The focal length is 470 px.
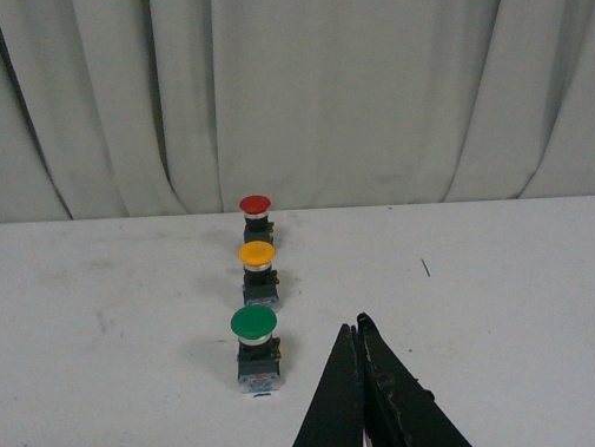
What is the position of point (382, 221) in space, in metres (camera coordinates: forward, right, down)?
(0.673, 0.122, -0.003)

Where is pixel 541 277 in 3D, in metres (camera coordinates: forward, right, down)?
(0.548, 0.288, 0.064)

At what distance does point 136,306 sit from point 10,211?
312 millimetres

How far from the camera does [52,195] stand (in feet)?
2.218

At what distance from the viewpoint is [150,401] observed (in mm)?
413

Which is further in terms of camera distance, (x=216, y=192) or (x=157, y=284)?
(x=216, y=192)

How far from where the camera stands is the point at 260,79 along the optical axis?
58.1 cm

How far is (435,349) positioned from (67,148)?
1.729 ft

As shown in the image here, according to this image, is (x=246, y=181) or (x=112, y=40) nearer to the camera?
(x=112, y=40)

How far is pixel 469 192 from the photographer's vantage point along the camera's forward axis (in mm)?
704

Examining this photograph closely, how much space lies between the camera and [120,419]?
0.398 m

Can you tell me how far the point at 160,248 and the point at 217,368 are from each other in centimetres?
24.0

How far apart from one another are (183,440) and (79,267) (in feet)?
1.030

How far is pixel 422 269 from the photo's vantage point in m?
0.571

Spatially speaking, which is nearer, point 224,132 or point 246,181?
point 224,132

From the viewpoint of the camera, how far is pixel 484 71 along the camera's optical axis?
58.2 centimetres

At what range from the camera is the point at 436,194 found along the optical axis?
0.703 metres

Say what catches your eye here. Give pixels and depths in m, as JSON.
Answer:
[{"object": "yellow button", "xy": [257, 270], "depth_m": 0.473}, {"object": "green-capped button", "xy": [255, 346], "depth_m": 0.382}]
